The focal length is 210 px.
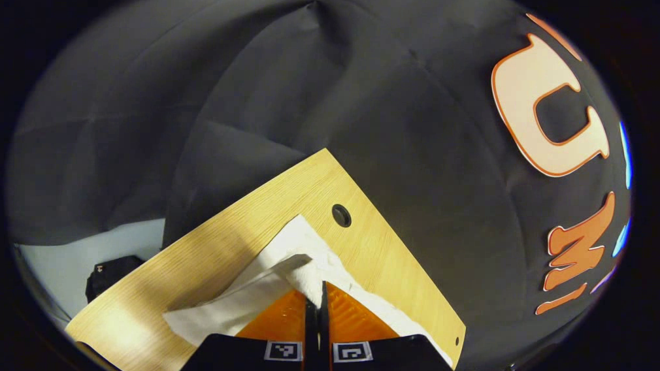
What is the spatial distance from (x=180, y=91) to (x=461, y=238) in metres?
0.78

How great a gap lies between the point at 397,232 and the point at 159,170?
703mm

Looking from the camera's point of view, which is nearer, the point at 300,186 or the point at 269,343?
the point at 269,343

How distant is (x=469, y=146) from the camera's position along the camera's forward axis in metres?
0.36

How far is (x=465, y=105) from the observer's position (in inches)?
12.50

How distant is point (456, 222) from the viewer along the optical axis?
465mm

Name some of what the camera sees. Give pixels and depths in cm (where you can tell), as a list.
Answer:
- white trousers (291, 268)
- wooden tabletop (213, 242): 22.3 cm

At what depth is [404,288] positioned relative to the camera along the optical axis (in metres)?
0.47

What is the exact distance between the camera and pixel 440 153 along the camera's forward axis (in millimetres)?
401

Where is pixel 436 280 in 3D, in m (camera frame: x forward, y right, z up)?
(0.598, 0.384, -0.373)

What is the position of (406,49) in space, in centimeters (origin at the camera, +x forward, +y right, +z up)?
(30.2, 15.1, 29.8)

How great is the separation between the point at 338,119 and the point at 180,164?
1.386 feet

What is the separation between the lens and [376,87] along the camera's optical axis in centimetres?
38.2

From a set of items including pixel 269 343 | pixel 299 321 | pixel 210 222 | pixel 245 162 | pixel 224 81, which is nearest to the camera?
pixel 269 343

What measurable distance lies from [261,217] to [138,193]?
479 mm

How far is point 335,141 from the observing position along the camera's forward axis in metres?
0.51

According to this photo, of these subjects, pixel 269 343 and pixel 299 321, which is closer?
pixel 269 343

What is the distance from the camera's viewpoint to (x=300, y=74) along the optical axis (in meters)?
0.39
